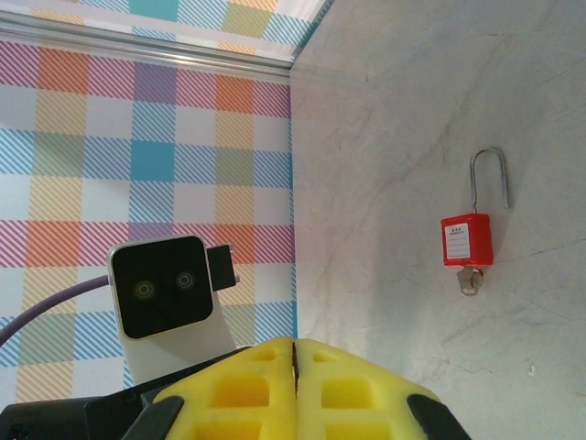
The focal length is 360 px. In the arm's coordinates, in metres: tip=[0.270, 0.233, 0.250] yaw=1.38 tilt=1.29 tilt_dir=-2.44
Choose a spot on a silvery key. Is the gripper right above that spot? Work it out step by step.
Silvery key: pixel (469, 280)
Spot straight below the gripper: right of the picture
Error right in the picture ≈ -0.163 m
Error up in the picture ≈ 0.023 m
Picture right, in the arm's axes = (cos(yaw), sin(yaw)) = (cos(1.38), sin(1.38)) = (0.190, 0.982)
Picture up, in the arm's axes = (-sin(yaw), cos(yaw)) = (-0.982, 0.190)
Move = error right · picture right + error up · picture up = -0.163 · (0.190, 0.982) + 0.023 · (-0.982, 0.190) = (-0.054, -0.156) m
New position = tip + move = (0.270, 0.233) + (-0.054, -0.156) = (0.216, 0.077) m
Length of the move = √((-0.054)² + (-0.156)²) = 0.165 m
Lined up (within 0.02 m)? 0.165 ≥ 0.02, so no
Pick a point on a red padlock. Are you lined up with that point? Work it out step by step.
Red padlock: pixel (469, 240)
Spot straight below the gripper: right of the picture
Error right in the picture ≈ -0.147 m
Error up in the picture ≈ 0.057 m
Picture right, in the arm's axes = (cos(yaw), sin(yaw)) = (cos(1.38), sin(1.38)) = (0.190, 0.982)
Picture up, in the arm's axes = (-sin(yaw), cos(yaw)) = (-0.982, 0.190)
Move = error right · picture right + error up · picture up = -0.147 · (0.190, 0.982) + 0.057 · (-0.982, 0.190) = (-0.084, -0.134) m
New position = tip + move = (0.270, 0.233) + (-0.084, -0.134) = (0.186, 0.099) m
Length of the move = √((-0.084)² + (-0.134)²) = 0.158 m
Lined up (within 0.02 m)? 0.158 ≥ 0.02, so no
